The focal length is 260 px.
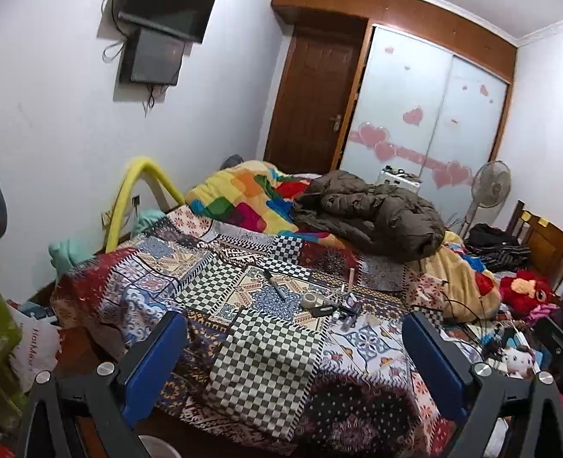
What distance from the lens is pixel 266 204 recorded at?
1036 millimetres

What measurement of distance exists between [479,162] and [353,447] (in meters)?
2.65

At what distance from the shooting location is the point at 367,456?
374 millimetres

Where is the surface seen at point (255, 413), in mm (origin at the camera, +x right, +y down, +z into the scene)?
(-57, 359, 419)

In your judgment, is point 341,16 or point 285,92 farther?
point 285,92

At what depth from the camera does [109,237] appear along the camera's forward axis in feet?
3.87

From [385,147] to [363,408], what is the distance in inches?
89.13

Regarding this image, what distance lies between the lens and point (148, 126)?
130.4 cm

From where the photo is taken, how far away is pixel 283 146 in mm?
3113

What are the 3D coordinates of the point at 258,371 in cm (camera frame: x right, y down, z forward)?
(-5.0, 28.4, 46.7)

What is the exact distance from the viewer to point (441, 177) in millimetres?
2152

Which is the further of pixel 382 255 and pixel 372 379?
pixel 382 255

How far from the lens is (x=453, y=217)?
7.336ft

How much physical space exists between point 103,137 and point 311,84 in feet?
7.99

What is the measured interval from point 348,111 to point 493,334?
211.6 cm

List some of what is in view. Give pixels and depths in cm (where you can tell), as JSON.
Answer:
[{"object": "patchwork bedspread", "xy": [264, 362], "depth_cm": 47.4}, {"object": "dark pen-like stick", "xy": [275, 286], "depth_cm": 65.8}, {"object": "white bag", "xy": [37, 345]}, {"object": "brown jacket", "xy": [375, 216], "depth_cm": 80.9}, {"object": "tape roll", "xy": [310, 300], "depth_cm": 60.7}, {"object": "white bin", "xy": [165, 455]}]

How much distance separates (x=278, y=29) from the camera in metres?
2.35

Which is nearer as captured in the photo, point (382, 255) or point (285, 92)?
point (382, 255)
